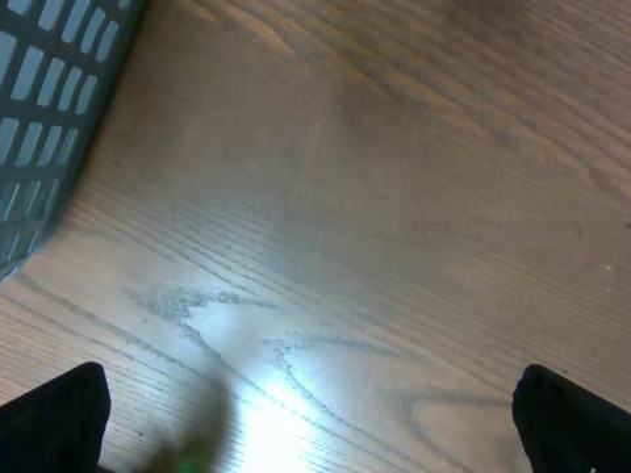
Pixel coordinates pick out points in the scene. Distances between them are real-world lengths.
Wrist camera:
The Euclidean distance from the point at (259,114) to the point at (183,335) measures 7.3 inches.
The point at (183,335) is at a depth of 13.5 inches.
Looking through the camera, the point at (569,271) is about 13.4 inches away.
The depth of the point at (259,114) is 12.6 inches.
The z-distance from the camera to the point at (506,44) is 12.5 inches.
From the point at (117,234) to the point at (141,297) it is 2.1 inches.
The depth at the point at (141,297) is 13.3 inches.
